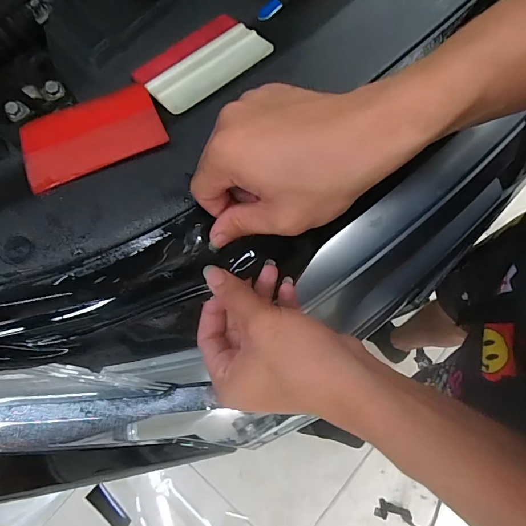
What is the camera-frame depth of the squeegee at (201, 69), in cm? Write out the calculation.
Opposite edges: (157, 101), (260, 36)
Physical size across the view ≈ 10.1 cm
Apparent size = sqrt((260 - 157)^2 + (101 - 36)^2) = 122 px
Focal length ≈ 400 px
Distance from the camera = focal length * physical size / apparent size = 400 * 10.1 / 122 = 33.1 cm
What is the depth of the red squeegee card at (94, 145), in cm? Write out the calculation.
Opposite edges: (24, 162), (156, 109)
Physical size across the view ≈ 10.8 cm
Apparent size = sqrt((156 - 24)^2 + (162 - 109)^2) = 142 px
Distance from the camera = focal length * physical size / apparent size = 400 * 10.8 / 142 = 30.4 cm
